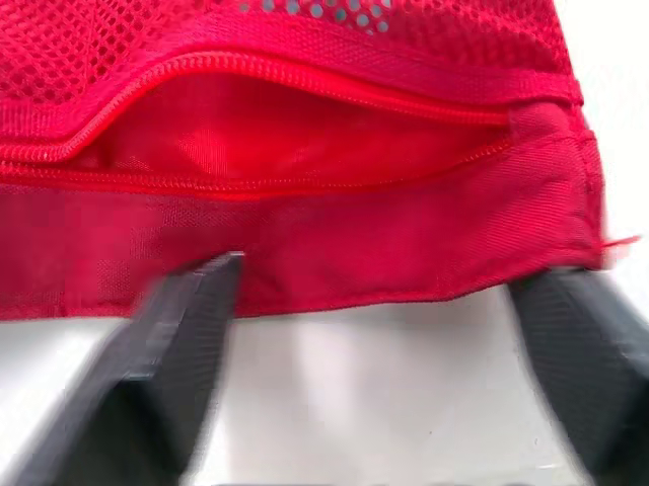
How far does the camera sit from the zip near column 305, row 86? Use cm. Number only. 8.2
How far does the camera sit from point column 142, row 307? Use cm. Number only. 6.8
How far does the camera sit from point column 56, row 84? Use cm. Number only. 9.7
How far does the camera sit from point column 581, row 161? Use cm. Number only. 8.6
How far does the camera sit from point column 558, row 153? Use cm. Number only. 8.6
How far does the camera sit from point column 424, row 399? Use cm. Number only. 10.3
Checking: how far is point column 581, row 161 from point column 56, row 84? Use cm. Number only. 12.6
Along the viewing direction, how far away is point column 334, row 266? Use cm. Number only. 10.1
